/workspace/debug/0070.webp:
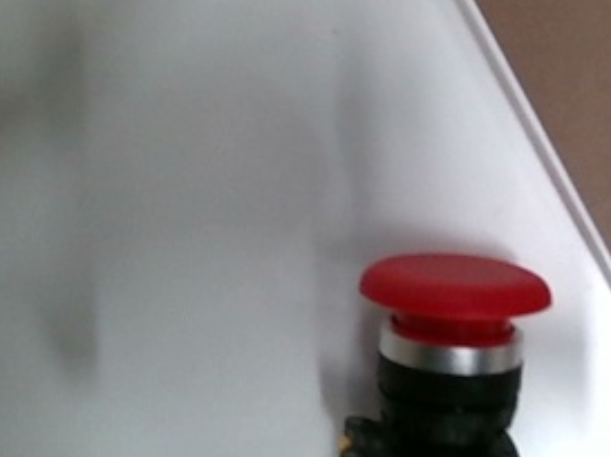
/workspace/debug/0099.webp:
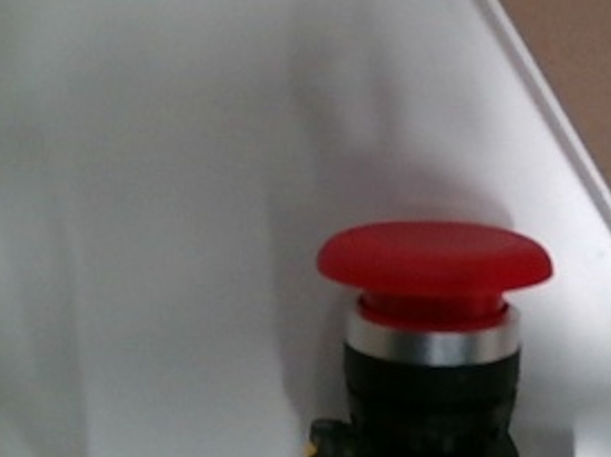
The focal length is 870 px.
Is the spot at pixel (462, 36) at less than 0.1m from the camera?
nope
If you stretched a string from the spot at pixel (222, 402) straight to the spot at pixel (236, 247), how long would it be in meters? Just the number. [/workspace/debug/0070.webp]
0.035
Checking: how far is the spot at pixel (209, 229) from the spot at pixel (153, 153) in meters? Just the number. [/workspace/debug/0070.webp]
0.021
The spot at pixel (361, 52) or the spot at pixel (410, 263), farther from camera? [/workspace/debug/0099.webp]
spot at pixel (361, 52)
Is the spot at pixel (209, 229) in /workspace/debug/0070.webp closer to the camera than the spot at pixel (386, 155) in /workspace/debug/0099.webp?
nope
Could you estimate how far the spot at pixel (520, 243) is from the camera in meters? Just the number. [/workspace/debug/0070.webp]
0.187
